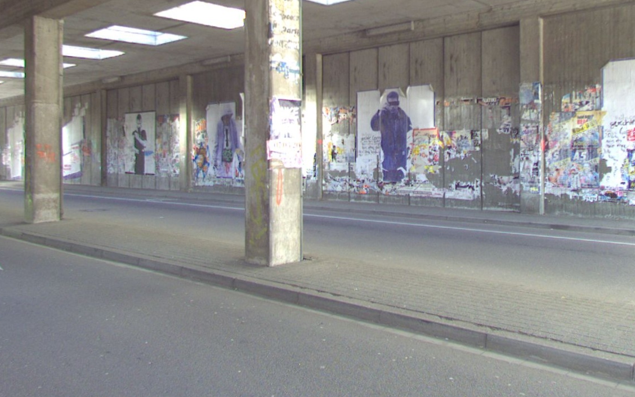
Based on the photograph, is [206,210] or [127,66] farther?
[127,66]

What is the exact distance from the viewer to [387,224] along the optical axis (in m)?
12.2

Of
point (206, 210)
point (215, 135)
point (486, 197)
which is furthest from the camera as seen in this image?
point (215, 135)

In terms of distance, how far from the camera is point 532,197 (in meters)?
12.7

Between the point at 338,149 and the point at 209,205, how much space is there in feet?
15.0

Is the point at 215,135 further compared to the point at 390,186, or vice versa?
the point at 215,135

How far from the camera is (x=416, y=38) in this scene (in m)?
14.6

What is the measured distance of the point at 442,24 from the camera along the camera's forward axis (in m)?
14.0

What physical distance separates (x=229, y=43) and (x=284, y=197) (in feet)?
39.1

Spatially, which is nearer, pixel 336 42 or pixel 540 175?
pixel 540 175

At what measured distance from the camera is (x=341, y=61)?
1679 centimetres

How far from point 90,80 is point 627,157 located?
2281 centimetres

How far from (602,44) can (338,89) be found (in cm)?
769

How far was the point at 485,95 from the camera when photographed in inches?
536

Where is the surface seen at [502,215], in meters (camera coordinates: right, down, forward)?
(4.31, 0.38, 12.93)

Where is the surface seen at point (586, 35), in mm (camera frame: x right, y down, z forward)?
(5915, -3464, 11801)

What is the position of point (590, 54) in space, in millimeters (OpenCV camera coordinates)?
(5975, -3042, 11752)

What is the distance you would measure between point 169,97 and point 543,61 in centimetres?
1575

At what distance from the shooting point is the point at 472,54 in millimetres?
13820

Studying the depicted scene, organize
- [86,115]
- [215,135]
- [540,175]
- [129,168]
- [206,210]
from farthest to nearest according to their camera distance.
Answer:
[86,115] → [129,168] → [215,135] → [206,210] → [540,175]

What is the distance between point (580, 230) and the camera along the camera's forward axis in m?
11.0

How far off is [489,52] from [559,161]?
316cm

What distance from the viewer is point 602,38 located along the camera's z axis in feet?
38.0
